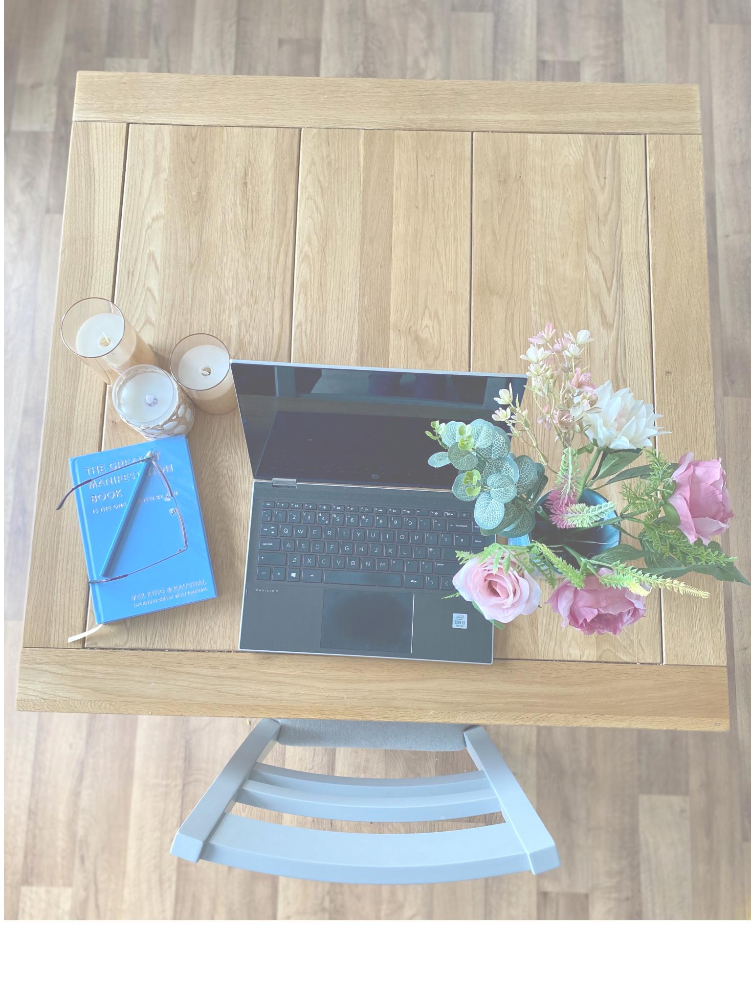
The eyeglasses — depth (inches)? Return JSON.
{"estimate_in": 41.0}
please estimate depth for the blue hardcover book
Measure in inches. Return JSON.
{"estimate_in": 41.2}
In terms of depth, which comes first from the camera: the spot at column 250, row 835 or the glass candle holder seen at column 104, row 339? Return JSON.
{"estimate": "spot at column 250, row 835"}
